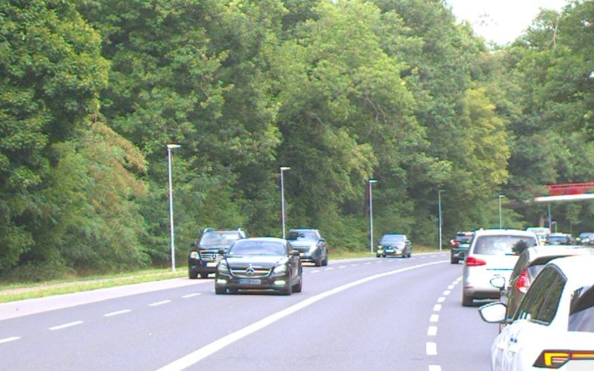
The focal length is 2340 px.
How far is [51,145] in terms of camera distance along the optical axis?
72157 mm

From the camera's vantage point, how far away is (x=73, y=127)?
76113mm

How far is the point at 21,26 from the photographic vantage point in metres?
71.8

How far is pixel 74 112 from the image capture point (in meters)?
73.8

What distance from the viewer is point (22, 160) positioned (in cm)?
7156
